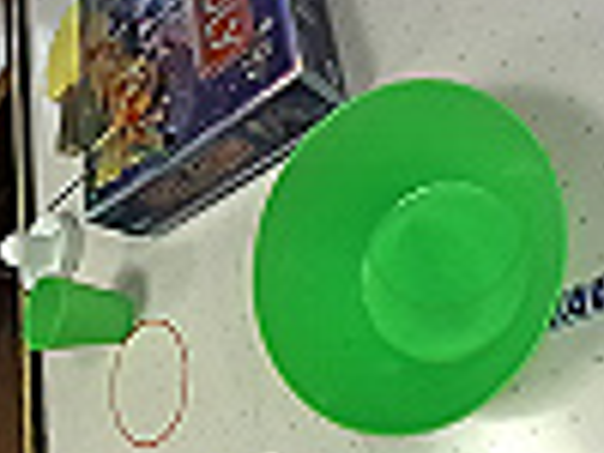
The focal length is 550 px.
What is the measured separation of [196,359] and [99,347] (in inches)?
6.24

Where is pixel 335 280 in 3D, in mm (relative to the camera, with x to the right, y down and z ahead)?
(24, 39, 389)

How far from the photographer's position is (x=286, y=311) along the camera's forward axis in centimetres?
36.8

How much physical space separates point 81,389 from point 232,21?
416 mm

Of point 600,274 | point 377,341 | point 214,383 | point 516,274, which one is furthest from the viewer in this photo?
point 214,383

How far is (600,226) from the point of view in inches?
11.34

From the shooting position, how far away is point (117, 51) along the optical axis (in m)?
0.542

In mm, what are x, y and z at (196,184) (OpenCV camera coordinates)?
(-88, -36, 480)

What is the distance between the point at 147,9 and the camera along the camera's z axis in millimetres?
522

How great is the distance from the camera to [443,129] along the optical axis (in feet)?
1.094

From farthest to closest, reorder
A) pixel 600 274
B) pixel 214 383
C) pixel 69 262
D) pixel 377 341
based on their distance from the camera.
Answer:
pixel 69 262, pixel 214 383, pixel 377 341, pixel 600 274

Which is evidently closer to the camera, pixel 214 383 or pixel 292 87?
pixel 292 87

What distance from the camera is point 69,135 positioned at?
73.3 cm

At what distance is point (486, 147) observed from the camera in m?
0.317

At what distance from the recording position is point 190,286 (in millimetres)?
519

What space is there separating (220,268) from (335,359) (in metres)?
0.176

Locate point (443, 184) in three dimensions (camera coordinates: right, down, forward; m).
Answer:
(0.097, -0.029, 0.366)

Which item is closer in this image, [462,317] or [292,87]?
[462,317]

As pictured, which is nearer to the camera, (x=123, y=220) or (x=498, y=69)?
(x=498, y=69)

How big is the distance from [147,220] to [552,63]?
37.1 centimetres

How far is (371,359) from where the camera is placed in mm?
357

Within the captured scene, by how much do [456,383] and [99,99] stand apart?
427 mm

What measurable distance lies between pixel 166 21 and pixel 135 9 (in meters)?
0.053
